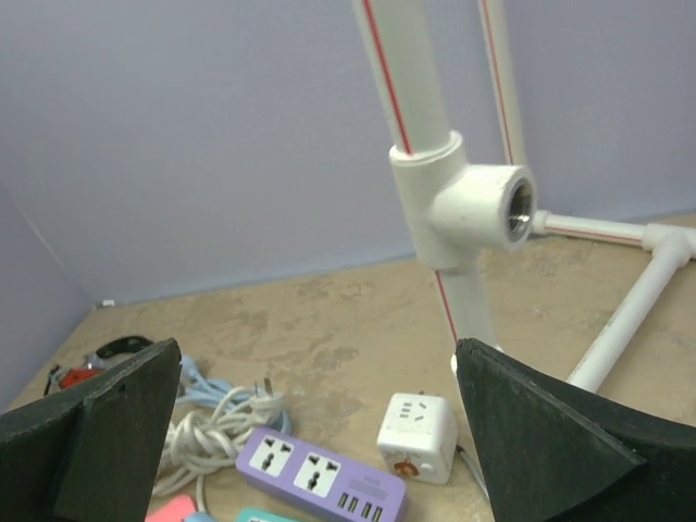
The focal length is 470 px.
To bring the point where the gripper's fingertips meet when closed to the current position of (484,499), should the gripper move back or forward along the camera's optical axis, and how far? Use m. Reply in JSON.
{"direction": "forward", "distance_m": 0.256}

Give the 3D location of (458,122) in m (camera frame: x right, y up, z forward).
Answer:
(0.145, 0.183, 0.632)

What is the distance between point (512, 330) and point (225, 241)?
493 millimetres

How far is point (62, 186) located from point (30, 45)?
23.3 cm

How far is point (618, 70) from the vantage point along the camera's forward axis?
1.847ft

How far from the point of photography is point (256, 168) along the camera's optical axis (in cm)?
71.8

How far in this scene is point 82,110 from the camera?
2.315 feet

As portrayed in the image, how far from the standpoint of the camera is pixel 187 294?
2.836ft

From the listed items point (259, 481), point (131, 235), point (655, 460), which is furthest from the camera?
point (131, 235)

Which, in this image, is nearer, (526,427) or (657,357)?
(526,427)

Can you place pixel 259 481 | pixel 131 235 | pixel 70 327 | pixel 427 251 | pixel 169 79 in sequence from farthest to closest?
pixel 70 327 > pixel 131 235 > pixel 169 79 > pixel 259 481 > pixel 427 251

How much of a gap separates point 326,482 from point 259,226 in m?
0.464

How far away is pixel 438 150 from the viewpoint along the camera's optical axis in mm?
208

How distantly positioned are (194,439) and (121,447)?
1.279 ft

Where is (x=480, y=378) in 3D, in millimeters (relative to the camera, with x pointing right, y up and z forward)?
(35, -32, 128)

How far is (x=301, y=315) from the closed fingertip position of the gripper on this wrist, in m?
0.550

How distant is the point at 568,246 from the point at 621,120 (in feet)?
0.542

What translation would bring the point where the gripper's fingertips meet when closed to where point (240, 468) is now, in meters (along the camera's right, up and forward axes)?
(-0.091, -0.166, 0.286)

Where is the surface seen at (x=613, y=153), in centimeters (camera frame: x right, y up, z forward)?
(34.0, 13.7, 62.1)

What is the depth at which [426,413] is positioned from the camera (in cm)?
42.1

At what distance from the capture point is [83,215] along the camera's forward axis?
0.830m

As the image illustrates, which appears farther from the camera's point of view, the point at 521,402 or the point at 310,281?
the point at 310,281

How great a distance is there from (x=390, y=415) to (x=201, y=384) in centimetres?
29.1

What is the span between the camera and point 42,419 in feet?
0.260

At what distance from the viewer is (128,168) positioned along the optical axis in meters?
0.752

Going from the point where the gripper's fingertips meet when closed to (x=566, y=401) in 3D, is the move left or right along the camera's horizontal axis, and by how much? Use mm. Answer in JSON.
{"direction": "right", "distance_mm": 52}

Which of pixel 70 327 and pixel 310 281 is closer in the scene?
pixel 310 281
